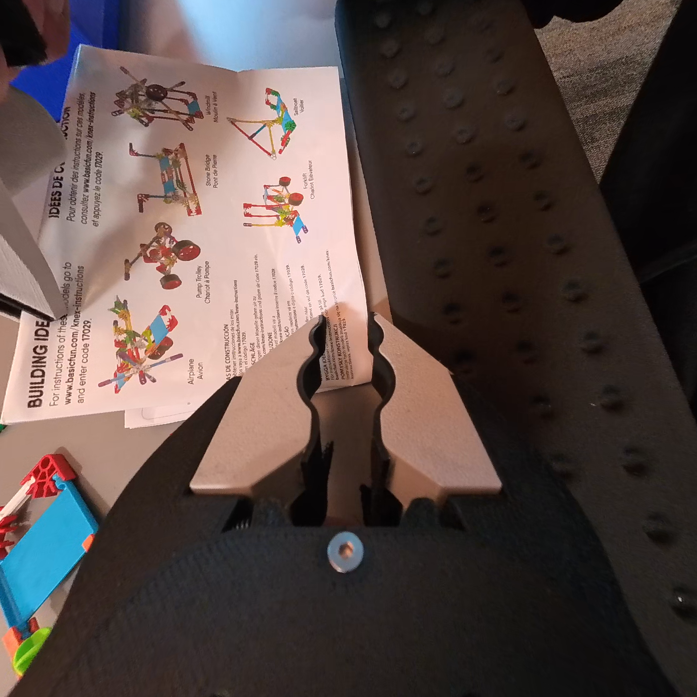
Comparing the spot at pixel (138, 486) and the spot at pixel (280, 66), the more distant object is the spot at pixel (280, 66).
Comparing the spot at pixel (273, 371) and the spot at pixel (226, 273), the more distant object is the spot at pixel (226, 273).
Comparing the spot at pixel (412, 492) and the white instruction sheet at pixel (211, 226), the more distant object is the white instruction sheet at pixel (211, 226).
Comparing the spot at pixel (41, 373) and the spot at pixel (46, 624), the more distant object is the spot at pixel (46, 624).
The white instruction sheet at pixel (211, 226) lies at a distance from the spot at pixel (138, 486) of about 136 mm.
Going straight from the spot at pixel (41, 373) to the spot at pixel (226, 273) covers 82 mm.
The distance from the spot at pixel (280, 66) to the spot at pixel (46, 624) is 361 mm.
